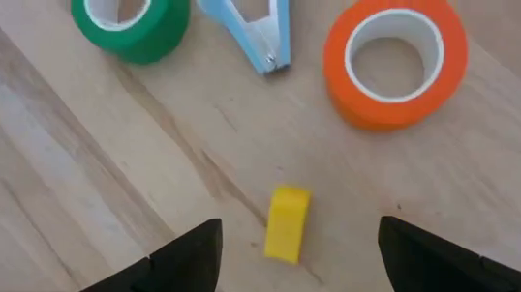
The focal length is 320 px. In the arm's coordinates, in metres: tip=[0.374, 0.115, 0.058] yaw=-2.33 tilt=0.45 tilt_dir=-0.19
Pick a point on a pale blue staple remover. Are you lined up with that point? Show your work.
Pale blue staple remover: at (262, 34)
Where the gripper would land: (319, 213)
Error right in the image: about -0.027 m
Error up in the image: about 0.092 m
Image right, in the arm's axes = (cos(yaw), sin(yaw)) = (cos(-2.33), sin(-2.33)) = (-0.688, -0.725)
Image up, in the arm's axes = (-sin(yaw), cos(yaw)) = (0.725, -0.688)
Move = error right * image right + error up * image up = -0.027 * (-0.688, -0.725) + 0.092 * (0.725, -0.688) = (0.085, -0.044) m
Target = tip + move = (0.374, 0.115) + (0.085, -0.044) = (0.459, 0.071) m
Distance to move = sqrt(0.085^2 + (-0.044)^2) = 0.096 m
Lined up (within 0.02 m)? 0.096 >= 0.02, so no
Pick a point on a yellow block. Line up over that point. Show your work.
Yellow block: at (291, 197)
Where the gripper would land: (319, 213)
Error right in the image: about -0.012 m
Error up in the image: about 0.010 m
Image right, in the arm's axes = (cos(yaw), sin(yaw)) = (cos(-2.33), sin(-2.33)) = (-0.688, -0.725)
Image up, in the arm's axes = (-sin(yaw), cos(yaw)) = (0.725, -0.688)
Move = error right * image right + error up * image up = -0.012 * (-0.688, -0.725) + 0.010 * (0.725, -0.688) = (0.016, 0.002) m
Target = tip + move = (0.374, 0.115) + (0.016, 0.002) = (0.390, 0.117) m
Distance to move = sqrt(0.016^2 + 0.002^2) = 0.016 m
Lined up to begin with (within 0.02 m)? 0.016 < 0.02, so yes
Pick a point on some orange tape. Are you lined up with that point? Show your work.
Orange tape: at (417, 20)
Where the gripper would land: (319, 213)
Error right in the image: about 0.046 m
Error up in the image: about 0.089 m
Image right, in the arm's axes = (cos(yaw), sin(yaw)) = (cos(-2.33), sin(-2.33)) = (-0.688, -0.725)
Image up, in the arm's axes = (-sin(yaw), cos(yaw)) = (0.725, -0.688)
Move = error right * image right + error up * image up = 0.046 * (-0.688, -0.725) + 0.089 * (0.725, -0.688) = (0.033, -0.095) m
Target = tip + move = (0.374, 0.115) + (0.033, -0.095) = (0.407, 0.020) m
Distance to move = sqrt(0.033^2 + (-0.095)^2) = 0.101 m
Lined up (within 0.02 m)? 0.101 >= 0.02, so no
